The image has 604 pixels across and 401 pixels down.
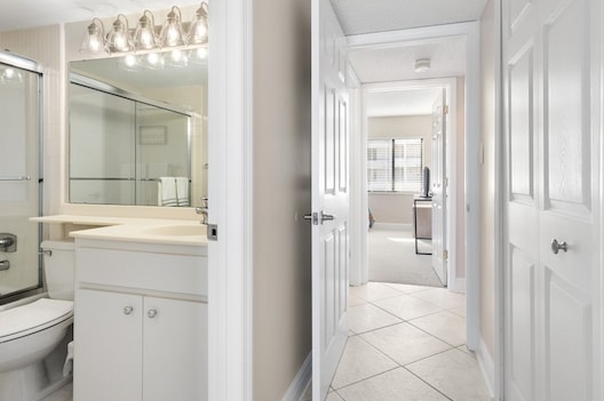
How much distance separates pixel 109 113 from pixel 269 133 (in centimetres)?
152

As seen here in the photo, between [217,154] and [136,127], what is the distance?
1370 millimetres

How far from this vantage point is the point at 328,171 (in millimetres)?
1744

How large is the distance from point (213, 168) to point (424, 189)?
5767 millimetres

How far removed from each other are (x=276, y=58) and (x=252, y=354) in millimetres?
1185

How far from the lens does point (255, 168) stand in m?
1.25

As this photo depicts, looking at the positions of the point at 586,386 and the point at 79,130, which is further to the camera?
the point at 79,130

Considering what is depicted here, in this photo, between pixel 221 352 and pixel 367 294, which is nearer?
pixel 221 352

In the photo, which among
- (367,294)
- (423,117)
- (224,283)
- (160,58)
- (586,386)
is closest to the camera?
(586,386)

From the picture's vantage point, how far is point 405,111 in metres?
6.61

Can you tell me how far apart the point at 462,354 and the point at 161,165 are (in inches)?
90.5

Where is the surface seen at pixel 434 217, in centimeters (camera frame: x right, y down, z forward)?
(172, 22, 431)

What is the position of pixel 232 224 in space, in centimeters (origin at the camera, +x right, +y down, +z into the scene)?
(-24, 8, 118)

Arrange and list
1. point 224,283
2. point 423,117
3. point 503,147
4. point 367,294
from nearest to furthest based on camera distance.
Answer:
point 224,283 → point 503,147 → point 367,294 → point 423,117

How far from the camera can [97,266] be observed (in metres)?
1.54

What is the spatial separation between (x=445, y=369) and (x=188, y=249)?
5.44 feet

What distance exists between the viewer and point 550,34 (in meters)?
1.03

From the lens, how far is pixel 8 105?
92.8 inches

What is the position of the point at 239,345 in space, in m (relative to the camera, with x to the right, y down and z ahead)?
(-0.21, 0.50, 1.21)

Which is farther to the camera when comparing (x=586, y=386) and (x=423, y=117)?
(x=423, y=117)

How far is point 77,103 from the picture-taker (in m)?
2.37

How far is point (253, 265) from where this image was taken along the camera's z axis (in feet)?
4.09

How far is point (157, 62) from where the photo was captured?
221 centimetres
